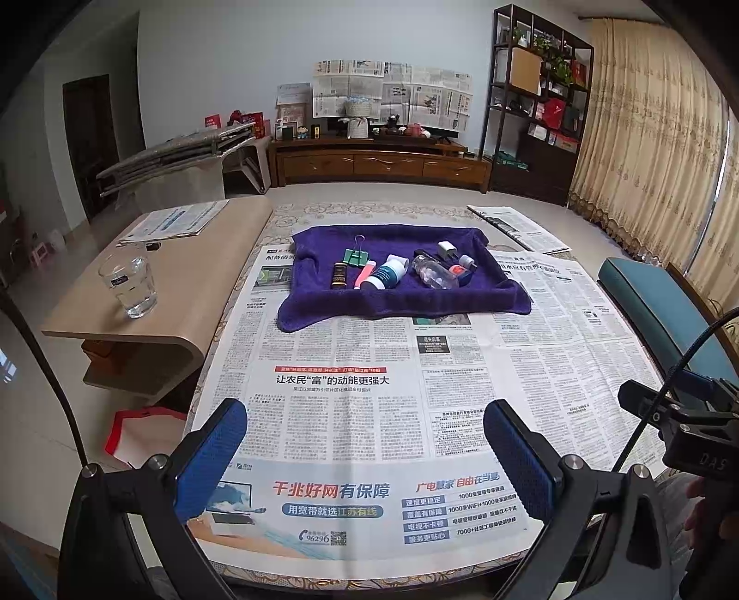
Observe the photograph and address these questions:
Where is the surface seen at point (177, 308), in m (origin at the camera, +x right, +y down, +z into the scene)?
(-0.267, -0.018, 0.340)

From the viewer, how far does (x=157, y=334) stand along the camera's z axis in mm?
302

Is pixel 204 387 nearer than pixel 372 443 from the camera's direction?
No

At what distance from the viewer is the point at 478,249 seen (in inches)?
20.06

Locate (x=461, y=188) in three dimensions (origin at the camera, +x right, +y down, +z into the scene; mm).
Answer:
(825, -1143, 2157)

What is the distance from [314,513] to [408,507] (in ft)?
0.287

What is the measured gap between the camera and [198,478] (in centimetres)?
6.6

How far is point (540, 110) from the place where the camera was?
1.628 meters

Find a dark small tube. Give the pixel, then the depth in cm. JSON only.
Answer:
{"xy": [340, 276], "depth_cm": 44.5}

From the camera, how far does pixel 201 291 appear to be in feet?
1.222

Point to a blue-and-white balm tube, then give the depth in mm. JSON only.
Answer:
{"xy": [387, 273], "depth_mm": 416}

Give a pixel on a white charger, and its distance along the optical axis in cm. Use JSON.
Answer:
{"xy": [446, 250], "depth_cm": 49.3}

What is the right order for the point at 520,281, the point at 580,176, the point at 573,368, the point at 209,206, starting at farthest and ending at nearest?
the point at 580,176 → the point at 209,206 → the point at 520,281 → the point at 573,368

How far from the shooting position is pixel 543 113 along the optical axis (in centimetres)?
163.9

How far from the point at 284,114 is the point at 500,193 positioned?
207.0 centimetres

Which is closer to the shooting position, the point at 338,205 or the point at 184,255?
the point at 184,255

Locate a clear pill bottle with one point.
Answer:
(432, 273)

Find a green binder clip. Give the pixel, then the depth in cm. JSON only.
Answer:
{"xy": [355, 256], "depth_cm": 48.1}

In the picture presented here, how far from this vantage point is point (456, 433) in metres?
0.279

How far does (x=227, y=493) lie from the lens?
21.9 centimetres

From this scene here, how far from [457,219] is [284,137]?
6.120ft

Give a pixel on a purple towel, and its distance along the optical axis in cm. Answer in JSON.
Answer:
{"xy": [323, 307], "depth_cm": 38.9}

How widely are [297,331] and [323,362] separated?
6.5cm
